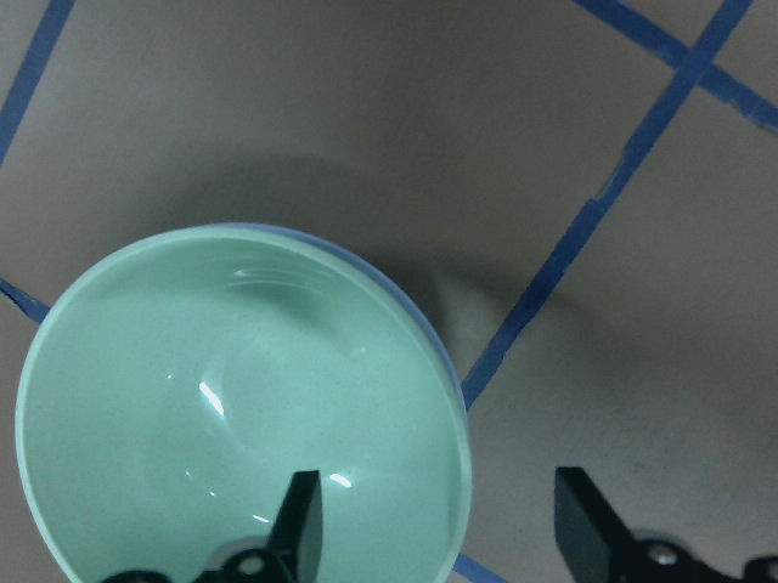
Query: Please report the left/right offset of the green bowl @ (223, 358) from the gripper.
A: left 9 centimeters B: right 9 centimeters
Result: A
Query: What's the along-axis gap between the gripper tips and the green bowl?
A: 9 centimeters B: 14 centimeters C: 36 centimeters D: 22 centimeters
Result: A
